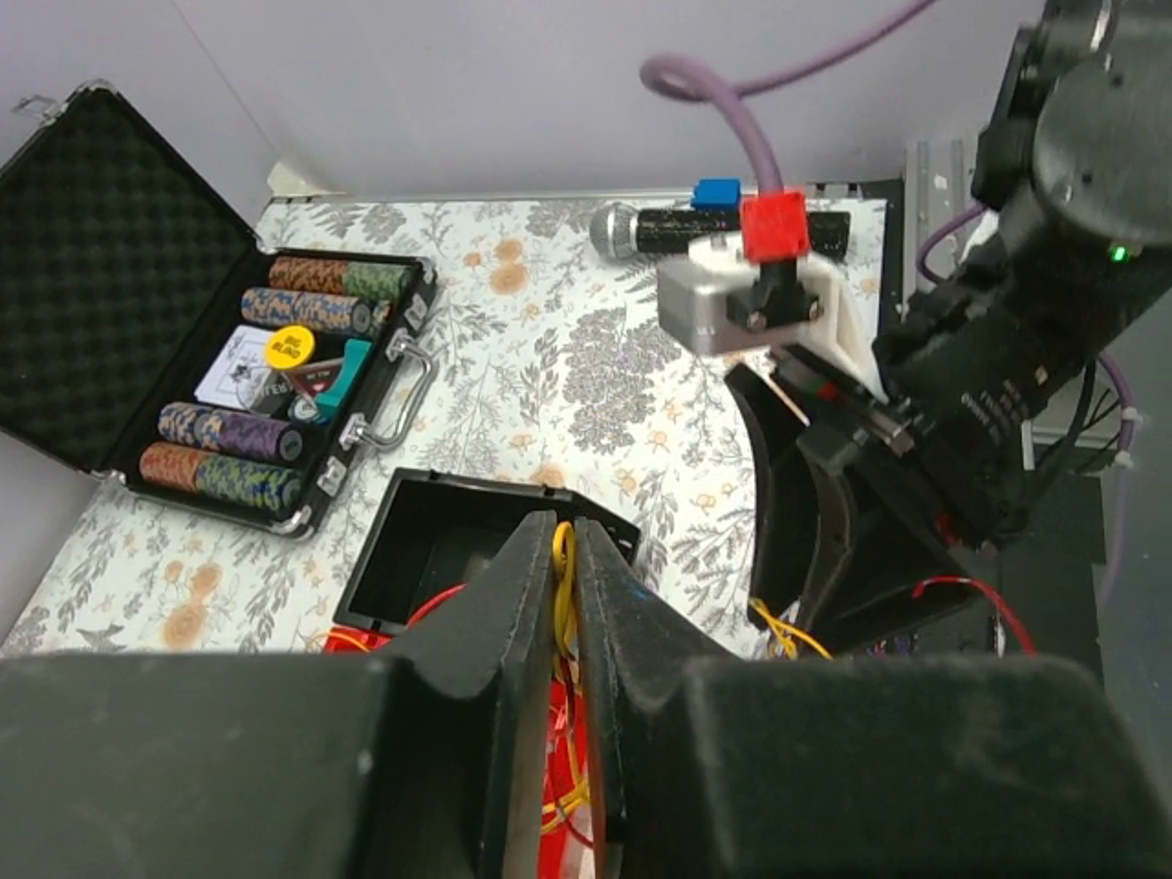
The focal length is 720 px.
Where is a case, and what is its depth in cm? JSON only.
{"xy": [129, 264], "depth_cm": 66.4}
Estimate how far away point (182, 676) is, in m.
0.033
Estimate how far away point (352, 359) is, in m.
0.661
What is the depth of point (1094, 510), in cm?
47.7
